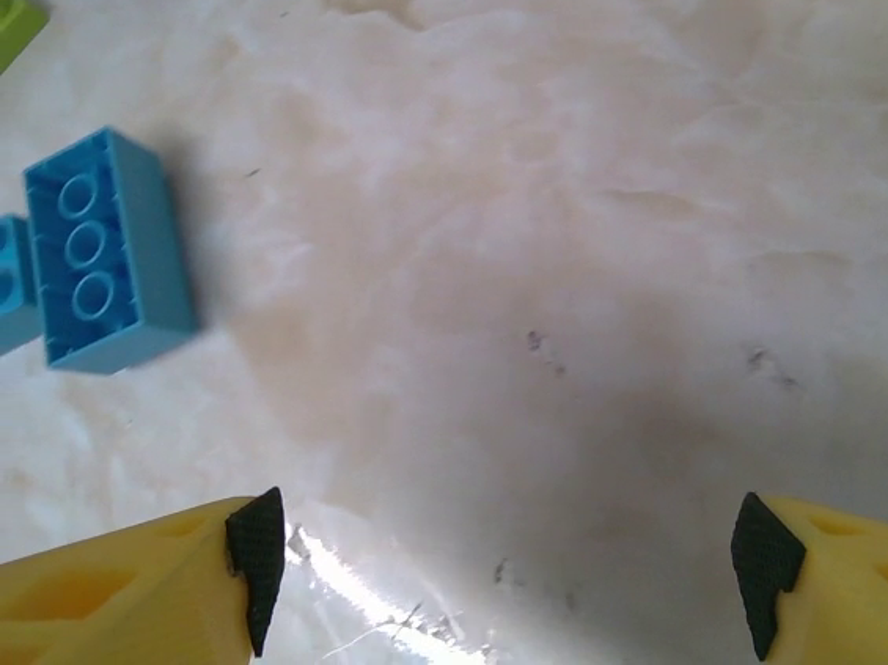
In standard pixel coordinates, does the worktop near (x=660, y=146) have a smaller x-coordinate than the blue lego near (x=107, y=249)? Answer: no
In pixel coordinates, is x of the blue lego near (x=107, y=249) minus x of the worktop near (x=660, y=146) negative or positive? Answer: negative
